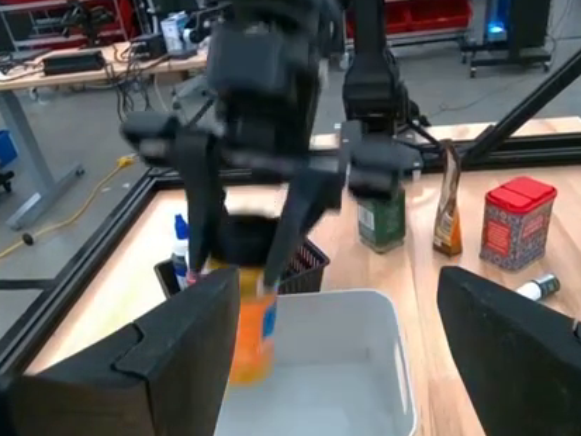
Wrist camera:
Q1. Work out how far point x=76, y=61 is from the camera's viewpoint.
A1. 200.7cm

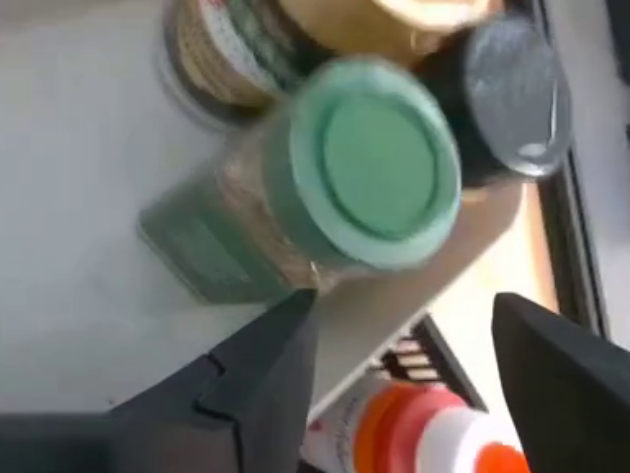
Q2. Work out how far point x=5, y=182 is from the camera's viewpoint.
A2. 17.3cm

